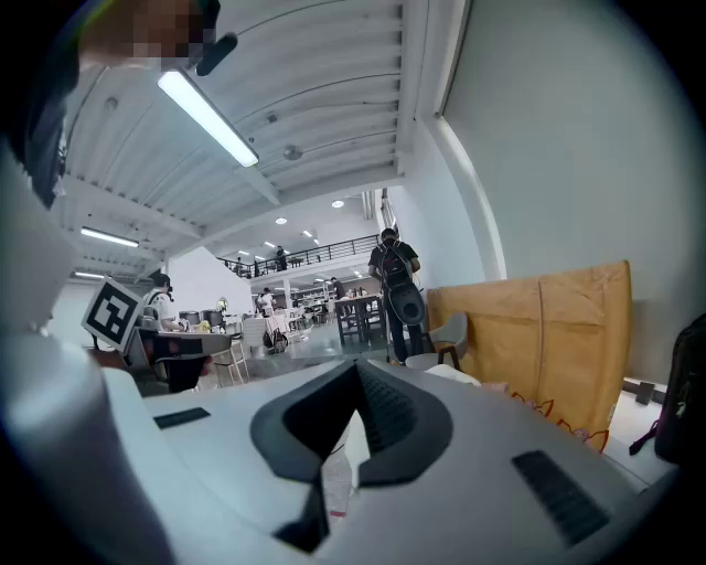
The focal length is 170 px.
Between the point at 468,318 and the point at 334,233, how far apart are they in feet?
16.480

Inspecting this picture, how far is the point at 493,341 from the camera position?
870 millimetres

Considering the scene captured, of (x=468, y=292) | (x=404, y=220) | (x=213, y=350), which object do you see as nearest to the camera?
(x=213, y=350)

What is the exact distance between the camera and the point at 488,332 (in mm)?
927

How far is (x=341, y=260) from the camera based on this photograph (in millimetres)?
5375

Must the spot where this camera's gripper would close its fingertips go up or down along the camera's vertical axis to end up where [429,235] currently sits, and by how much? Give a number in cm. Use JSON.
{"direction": "up", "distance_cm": 55.7}

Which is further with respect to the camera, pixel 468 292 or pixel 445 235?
pixel 445 235

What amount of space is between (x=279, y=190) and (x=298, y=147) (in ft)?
3.899

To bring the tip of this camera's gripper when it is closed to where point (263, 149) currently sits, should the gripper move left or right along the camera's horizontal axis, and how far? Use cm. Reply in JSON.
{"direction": "left", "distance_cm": 104.4}

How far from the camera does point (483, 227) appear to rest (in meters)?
0.988

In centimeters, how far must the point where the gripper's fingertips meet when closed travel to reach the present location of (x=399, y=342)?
194.9

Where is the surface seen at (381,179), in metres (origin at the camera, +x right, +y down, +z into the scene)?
(0.397, -1.465, 2.221)

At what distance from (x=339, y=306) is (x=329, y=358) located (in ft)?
2.951

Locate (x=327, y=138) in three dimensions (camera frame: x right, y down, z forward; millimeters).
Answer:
(-315, -1631, 1583)

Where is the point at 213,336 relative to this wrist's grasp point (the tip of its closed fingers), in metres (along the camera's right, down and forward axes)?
(-0.169, 0.019, 0.059)

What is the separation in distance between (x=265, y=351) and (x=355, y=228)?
14.735 feet

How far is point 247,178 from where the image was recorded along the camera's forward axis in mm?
1668

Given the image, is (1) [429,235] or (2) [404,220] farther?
(2) [404,220]

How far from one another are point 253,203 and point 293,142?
4.572ft

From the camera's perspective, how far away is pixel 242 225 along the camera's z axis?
256.6 cm

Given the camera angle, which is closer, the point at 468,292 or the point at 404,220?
the point at 468,292

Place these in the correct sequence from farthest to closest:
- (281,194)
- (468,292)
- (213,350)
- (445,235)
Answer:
(281,194) > (445,235) > (468,292) > (213,350)

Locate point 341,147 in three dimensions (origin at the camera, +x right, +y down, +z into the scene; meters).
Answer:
(-0.160, -1.647, 1.762)

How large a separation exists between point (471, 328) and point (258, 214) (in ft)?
10.371

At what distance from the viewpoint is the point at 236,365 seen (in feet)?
5.899

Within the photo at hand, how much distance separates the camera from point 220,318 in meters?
4.163

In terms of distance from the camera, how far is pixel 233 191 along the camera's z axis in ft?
6.587
